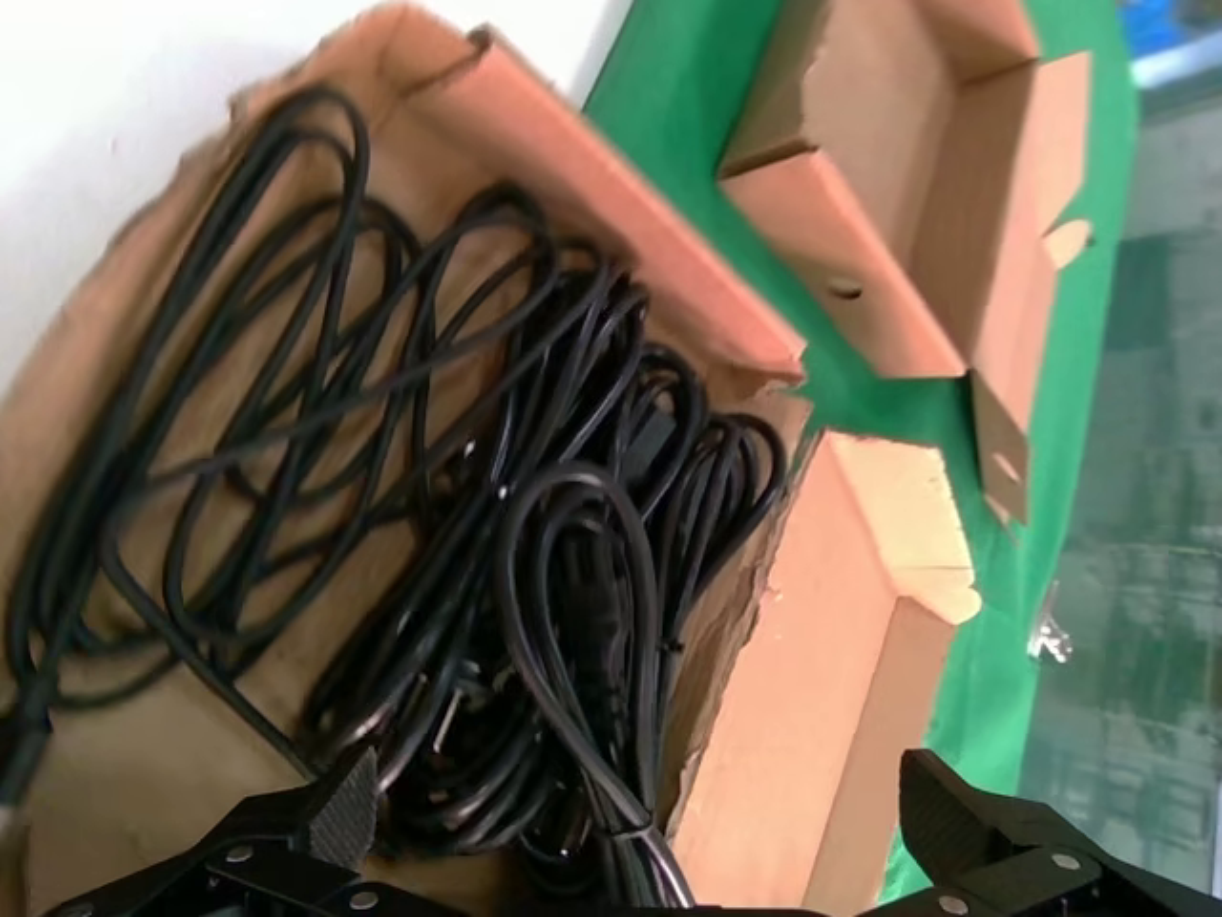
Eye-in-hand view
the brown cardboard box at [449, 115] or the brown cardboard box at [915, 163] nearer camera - The brown cardboard box at [449, 115]
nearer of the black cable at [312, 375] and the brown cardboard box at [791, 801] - The black cable
